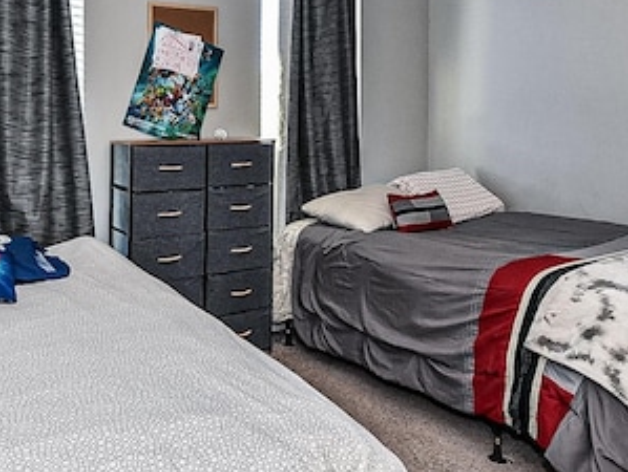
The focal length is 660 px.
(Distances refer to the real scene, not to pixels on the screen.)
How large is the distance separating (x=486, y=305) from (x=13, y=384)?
5.91 ft

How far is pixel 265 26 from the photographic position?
3.74 meters

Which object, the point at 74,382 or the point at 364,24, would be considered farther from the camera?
the point at 364,24

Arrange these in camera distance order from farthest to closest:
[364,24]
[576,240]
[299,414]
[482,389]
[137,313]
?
1. [364,24]
2. [576,240]
3. [482,389]
4. [137,313]
5. [299,414]

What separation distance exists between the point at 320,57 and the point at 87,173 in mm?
1604

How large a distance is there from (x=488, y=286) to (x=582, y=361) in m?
0.49

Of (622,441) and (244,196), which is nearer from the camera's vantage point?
(622,441)

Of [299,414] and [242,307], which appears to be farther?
[242,307]

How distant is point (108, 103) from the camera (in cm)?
323

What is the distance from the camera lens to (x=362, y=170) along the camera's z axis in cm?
433

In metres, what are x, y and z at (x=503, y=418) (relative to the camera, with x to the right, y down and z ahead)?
(0.66, 0.63, 2.60)

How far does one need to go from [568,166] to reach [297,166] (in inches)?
59.5

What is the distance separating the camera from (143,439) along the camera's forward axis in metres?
1.22

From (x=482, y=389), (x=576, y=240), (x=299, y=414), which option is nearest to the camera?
(x=299, y=414)

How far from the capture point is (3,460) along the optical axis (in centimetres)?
112

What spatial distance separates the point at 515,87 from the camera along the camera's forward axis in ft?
13.4

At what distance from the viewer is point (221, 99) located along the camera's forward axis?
3.63 metres

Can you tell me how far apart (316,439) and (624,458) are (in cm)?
129

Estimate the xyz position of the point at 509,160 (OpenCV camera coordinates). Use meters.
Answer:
(1.17, -0.48, 4.19)

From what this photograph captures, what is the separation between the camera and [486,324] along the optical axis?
2.67 metres

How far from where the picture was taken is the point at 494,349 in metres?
2.62

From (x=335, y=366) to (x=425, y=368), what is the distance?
28.2 inches

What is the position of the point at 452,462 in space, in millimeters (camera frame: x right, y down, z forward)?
(486, 809, 2659)
